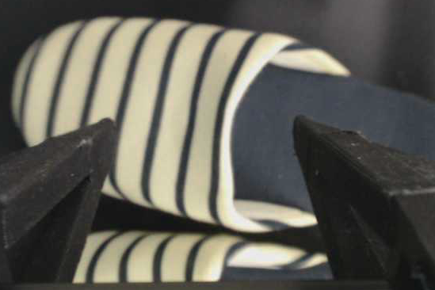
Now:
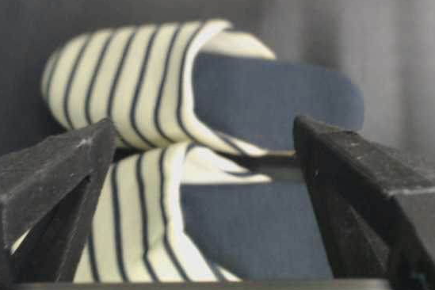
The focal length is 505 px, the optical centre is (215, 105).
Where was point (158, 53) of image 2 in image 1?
[175, 91]
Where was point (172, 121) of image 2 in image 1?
[197, 196]
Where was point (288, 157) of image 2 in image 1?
hidden
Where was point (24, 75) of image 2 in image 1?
out of view
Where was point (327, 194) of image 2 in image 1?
on the gripper
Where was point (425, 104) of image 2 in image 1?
out of view
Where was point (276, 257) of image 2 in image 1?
out of view
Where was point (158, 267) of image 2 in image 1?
out of view
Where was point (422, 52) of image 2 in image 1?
out of view
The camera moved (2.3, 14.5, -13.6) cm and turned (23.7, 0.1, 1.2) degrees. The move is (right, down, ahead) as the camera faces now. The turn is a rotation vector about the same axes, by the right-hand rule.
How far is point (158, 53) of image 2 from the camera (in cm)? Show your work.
In image 1: (175, 91)
Lens distortion: small
With the camera's turn undone = (175, 91) rotated by (-23.7, -0.1, -1.2) degrees = (173, 311)
Parallax in y = 311 − 53 = 258 px
Pixels from centre = 311 − 105 = 206 px
Depth = (focal length × move down − pixels from centre × move ahead) ÷ parallax = (505 × 14.5 − 206 × (-13.6)) ÷ 258 = (7322.5 − (-2801.6)) ÷ 258 = 10124.1 ÷ 258 = 39.2 cm
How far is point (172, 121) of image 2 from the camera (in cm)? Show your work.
In image 1: (197, 196)
Lens distortion: small
With the camera's turn undone = (197, 196) rotated by (-23.7, -0.1, -1.2) degrees = (197, 445)
Parallax in y = 445 − 121 = 324 px
Pixels from centre = 445 − 105 = 340 px
Depth = (focal length × move down − pixels from centre × move ahead) ÷ parallax = (505 × 14.5 − 340 × (-13.6)) ÷ 324 = (7322.5 − (-4624)) ÷ 324 = 11946.5 ÷ 324 = 36.9 cm
